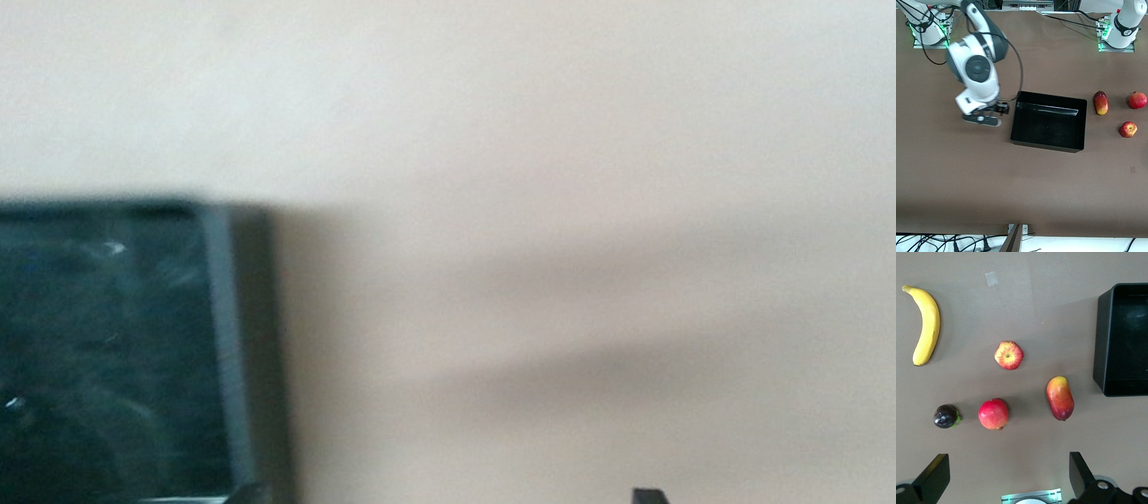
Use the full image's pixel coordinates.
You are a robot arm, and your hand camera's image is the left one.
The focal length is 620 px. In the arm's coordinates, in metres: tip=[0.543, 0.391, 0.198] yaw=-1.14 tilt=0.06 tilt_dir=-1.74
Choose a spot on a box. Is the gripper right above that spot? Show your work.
Box: at (251, 355)
Spot straight below the gripper: (460, 336)
Gap right in the picture ≈ -0.095 m
Gap up in the picture ≈ 0.009 m (as if seen from straight overhead; perspective puts the point's pixel below the landing spot)
Picture right, in the arm's axes = (cos(yaw), sin(yaw)) = (cos(-1.14), sin(-1.14)) = (0.418, -0.909)
Picture up, in the arm's axes = (-sin(yaw), cos(yaw)) = (0.909, 0.418)
Move = gap right * picture right + gap up * picture up = -0.095 * (0.418, -0.909) + 0.009 * (0.909, 0.418) = (-0.032, 0.090) m
Goal = tip + move = (0.543, 0.391) + (-0.032, 0.090) = (0.511, 0.481) m
Length of the move = sqrt((-0.032)^2 + 0.090^2) = 0.096 m
Lined up (within 0.02 m)? 0.096 >= 0.02, so no
